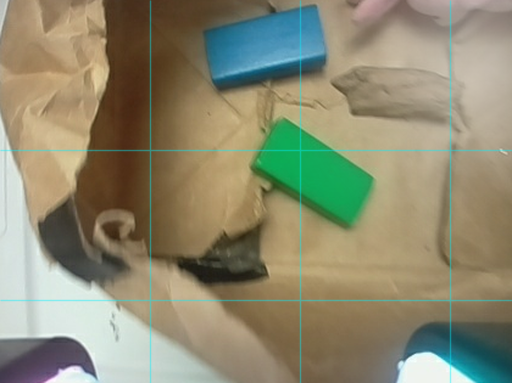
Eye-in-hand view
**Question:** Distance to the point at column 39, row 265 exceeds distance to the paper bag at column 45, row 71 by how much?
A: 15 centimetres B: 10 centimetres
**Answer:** B: 10 centimetres

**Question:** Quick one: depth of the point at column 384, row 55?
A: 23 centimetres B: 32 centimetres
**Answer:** A: 23 centimetres

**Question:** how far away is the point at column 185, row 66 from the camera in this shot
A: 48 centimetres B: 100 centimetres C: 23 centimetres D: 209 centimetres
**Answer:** C: 23 centimetres

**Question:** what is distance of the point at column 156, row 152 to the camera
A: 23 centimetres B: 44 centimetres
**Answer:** A: 23 centimetres

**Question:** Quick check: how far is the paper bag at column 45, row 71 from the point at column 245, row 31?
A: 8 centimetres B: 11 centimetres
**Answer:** B: 11 centimetres

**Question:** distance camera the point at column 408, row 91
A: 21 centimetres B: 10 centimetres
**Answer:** A: 21 centimetres

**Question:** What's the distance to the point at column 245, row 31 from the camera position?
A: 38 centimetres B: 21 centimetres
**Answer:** B: 21 centimetres

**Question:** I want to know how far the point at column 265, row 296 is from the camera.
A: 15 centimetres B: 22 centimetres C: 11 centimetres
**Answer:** B: 22 centimetres

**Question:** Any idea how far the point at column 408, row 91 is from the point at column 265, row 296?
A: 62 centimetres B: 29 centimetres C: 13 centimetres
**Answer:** C: 13 centimetres

